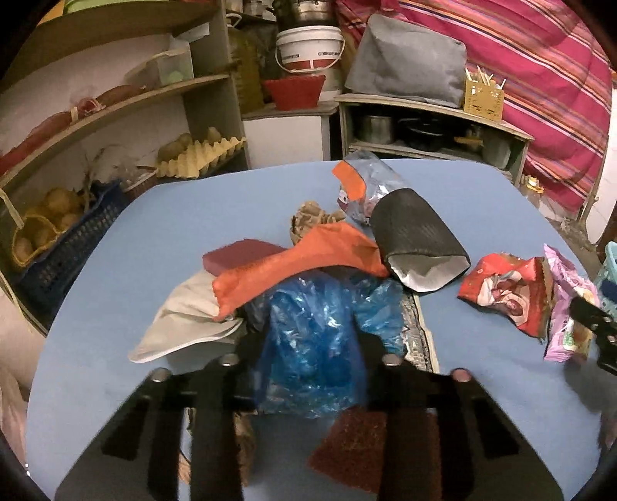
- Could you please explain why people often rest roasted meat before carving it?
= Resting helps the meat hold on to its juices, so it stays moister when it is sliced.
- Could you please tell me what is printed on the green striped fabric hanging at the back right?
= The striped fabric is mainly pink-red, not green.
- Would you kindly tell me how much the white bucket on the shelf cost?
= I'm afraid I can't tell its price from the photo.
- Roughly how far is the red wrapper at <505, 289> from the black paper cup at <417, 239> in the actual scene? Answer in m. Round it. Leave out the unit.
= 0.09
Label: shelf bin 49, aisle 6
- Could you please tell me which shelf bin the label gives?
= Shelf bin 49.
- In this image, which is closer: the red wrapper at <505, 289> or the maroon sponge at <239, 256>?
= red wrapper
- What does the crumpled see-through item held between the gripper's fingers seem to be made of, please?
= It seems to be made of thin plastic.
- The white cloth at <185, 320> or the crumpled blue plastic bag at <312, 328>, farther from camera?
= white cloth
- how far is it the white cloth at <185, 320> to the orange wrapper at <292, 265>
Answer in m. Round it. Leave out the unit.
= 0.09
